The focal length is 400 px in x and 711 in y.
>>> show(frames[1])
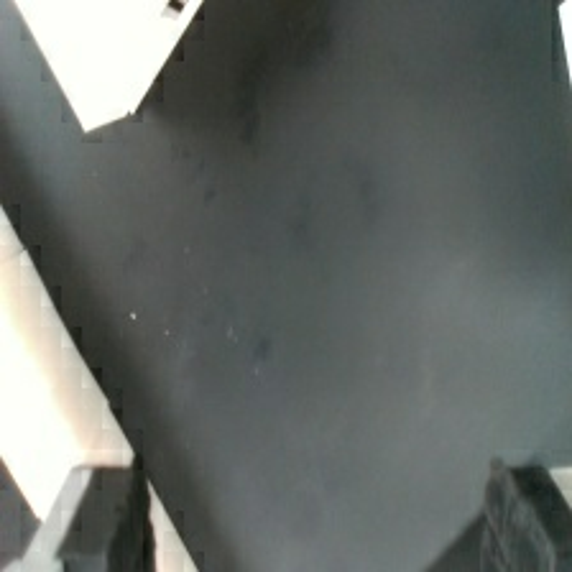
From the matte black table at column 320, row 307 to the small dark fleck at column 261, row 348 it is 28 mm.
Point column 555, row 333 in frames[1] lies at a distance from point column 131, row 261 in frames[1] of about 192 mm.
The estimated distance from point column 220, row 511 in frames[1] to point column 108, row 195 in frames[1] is 96 mm.
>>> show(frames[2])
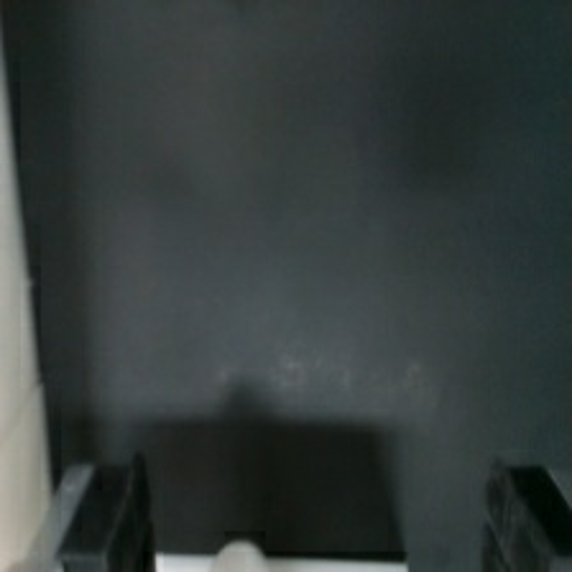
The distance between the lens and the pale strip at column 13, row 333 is 109 mm.
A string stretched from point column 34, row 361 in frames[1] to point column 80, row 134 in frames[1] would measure 53 mm.
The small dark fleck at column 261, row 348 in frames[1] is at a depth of 181 mm.
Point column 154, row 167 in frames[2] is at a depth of 104 mm.
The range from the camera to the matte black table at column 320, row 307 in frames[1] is 180 mm.
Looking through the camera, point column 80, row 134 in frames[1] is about 163 mm away.
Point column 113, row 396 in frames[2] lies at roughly 120 mm from the camera.
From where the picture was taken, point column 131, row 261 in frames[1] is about 172 mm away.
